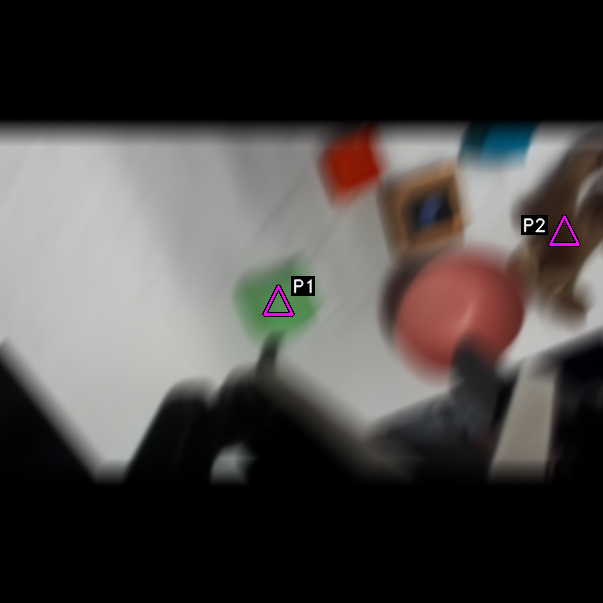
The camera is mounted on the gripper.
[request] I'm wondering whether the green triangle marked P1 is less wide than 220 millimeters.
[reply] Yep
